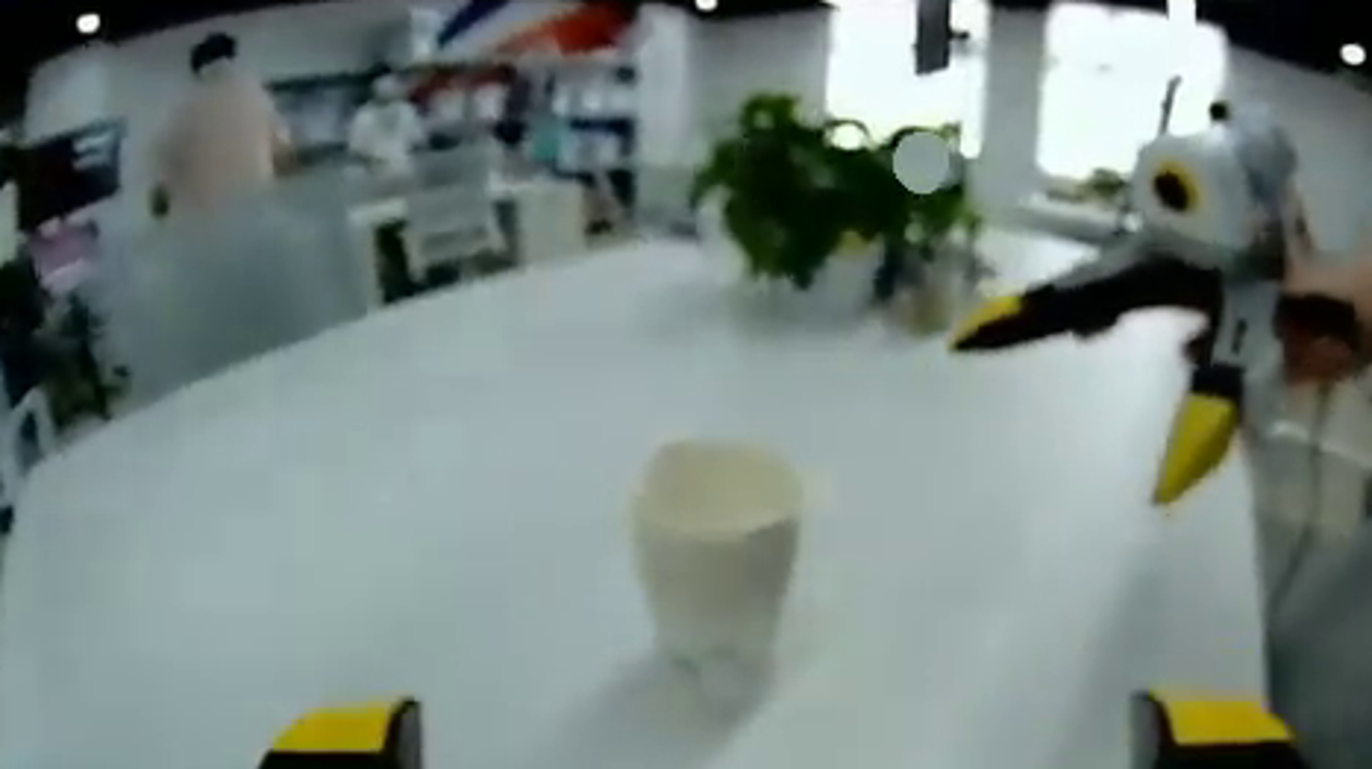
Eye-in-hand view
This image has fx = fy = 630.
First claim: the single white paper cup is closer to the camera than the potted plant. Second claim: the potted plant is closer to the camera than the single white paper cup. Which should be rejected, the first claim or the second claim?
1. the first claim
2. the second claim
2
Would an on-camera flash light the potted plant less strongly than the single white paper cup?
1. yes
2. no
1
If this image were a map with north pointing up, which of the potted plant or the single white paper cup would lie further north?
1. the potted plant
2. the single white paper cup
1
